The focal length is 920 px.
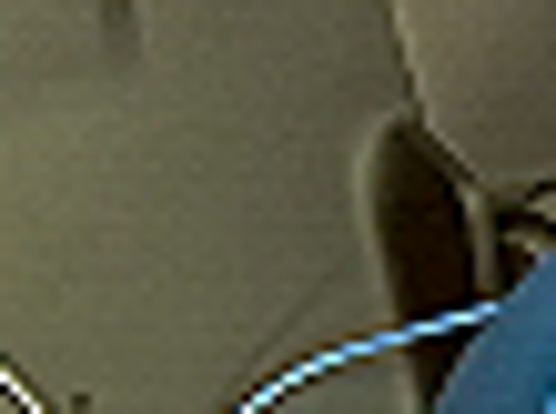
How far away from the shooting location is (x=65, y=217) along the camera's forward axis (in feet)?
1.331

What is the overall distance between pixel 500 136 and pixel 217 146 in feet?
0.513

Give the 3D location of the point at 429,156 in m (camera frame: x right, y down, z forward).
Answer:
(0.071, -0.024, 0.438)

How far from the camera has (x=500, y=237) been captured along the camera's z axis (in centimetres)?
41.7

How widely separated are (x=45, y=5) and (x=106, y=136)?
67 mm

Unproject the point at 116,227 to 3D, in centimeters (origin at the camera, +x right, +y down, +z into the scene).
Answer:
(-7.3, 0.9, 40.8)

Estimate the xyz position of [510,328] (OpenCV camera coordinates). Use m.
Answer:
(0.034, 0.018, 0.135)

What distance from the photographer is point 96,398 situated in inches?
15.40

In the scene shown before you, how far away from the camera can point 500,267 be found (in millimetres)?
412

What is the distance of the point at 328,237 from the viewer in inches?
16.66

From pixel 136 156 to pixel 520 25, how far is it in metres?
0.229

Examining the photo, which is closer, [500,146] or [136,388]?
[136,388]

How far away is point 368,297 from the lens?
0.420 metres

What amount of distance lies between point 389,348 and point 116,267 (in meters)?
0.128

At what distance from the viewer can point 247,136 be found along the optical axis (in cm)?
42.7

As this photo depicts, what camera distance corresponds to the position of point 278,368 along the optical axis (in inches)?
16.00

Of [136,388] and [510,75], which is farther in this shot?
[510,75]

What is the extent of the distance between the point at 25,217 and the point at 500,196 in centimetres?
23.6

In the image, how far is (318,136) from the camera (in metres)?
0.433

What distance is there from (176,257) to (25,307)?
0.229 feet
